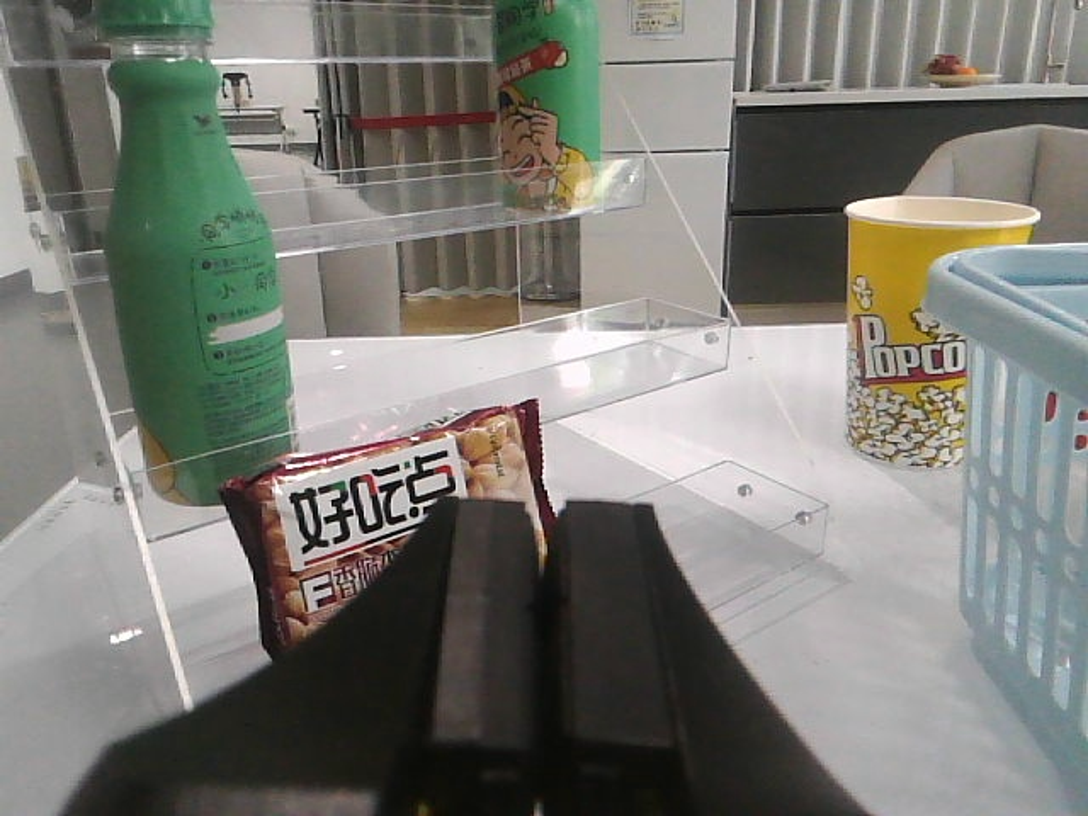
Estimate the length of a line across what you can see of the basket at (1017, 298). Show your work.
Real size ≈ 20.3 cm
Edges: (1006, 247), (1006, 694)
Size in pixels = 694 − 247 = 447 px
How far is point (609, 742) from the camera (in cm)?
6.9
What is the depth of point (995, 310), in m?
0.314
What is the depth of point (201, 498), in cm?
34.9
